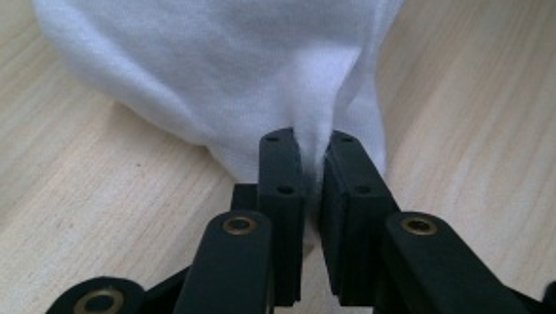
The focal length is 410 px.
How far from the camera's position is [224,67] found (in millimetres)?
91

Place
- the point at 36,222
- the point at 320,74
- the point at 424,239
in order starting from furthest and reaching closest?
the point at 36,222
the point at 320,74
the point at 424,239

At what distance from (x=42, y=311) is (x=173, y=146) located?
57 millimetres

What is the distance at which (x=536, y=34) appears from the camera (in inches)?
6.25

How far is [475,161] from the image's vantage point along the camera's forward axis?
0.441 ft

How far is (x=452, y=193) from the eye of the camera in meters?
0.129

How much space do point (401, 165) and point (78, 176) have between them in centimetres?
10.0

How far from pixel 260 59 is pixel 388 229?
46mm

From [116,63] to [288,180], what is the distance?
0.151 ft

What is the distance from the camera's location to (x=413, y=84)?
0.145m

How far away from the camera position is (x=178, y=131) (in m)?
0.106

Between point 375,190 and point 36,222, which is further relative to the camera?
point 36,222

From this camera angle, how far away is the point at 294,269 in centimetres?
8.0

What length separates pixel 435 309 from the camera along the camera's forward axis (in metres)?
0.053

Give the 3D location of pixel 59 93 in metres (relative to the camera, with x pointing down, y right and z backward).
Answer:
(-0.021, -0.071, -0.133)

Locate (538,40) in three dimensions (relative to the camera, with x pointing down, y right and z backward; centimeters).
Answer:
(-4.5, 10.0, -15.8)

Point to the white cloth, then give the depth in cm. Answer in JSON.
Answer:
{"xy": [207, 42], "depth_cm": 9.6}

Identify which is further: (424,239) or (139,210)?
(139,210)
